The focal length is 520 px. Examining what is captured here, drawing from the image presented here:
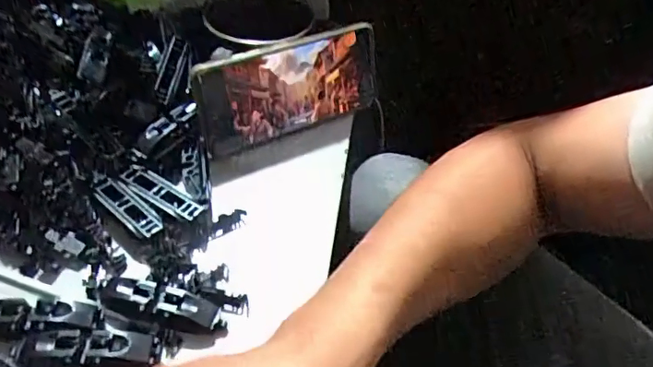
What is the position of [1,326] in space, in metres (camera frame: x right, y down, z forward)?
(-0.185, 0.082, 0.298)

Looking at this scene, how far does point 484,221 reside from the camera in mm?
326

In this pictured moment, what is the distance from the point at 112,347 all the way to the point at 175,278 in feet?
0.193

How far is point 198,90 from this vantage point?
400 mm

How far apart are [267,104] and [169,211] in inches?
4.78

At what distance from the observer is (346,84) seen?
0.462m

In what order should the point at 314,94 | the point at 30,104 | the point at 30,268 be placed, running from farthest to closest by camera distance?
the point at 314,94
the point at 30,104
the point at 30,268

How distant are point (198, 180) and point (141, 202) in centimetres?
4.4

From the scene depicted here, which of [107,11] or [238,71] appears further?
[107,11]

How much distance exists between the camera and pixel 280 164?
433 millimetres

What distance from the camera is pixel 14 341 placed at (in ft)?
0.968

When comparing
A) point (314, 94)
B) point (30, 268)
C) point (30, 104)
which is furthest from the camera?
point (314, 94)

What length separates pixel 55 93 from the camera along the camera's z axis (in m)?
0.400

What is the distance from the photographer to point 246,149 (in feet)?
1.431

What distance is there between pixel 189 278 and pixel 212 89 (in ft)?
0.484

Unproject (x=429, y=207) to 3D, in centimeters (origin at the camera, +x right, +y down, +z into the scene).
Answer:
(6.4, 1.5, 32.5)

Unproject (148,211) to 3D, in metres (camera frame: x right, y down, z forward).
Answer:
(-0.123, 0.020, 0.364)

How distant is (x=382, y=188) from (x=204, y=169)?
0.467 feet

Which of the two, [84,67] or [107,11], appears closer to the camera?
[84,67]

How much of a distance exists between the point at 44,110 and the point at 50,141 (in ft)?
0.094

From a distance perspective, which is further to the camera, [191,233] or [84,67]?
[84,67]

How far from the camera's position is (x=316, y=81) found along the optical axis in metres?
0.444

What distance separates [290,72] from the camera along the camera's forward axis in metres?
0.428
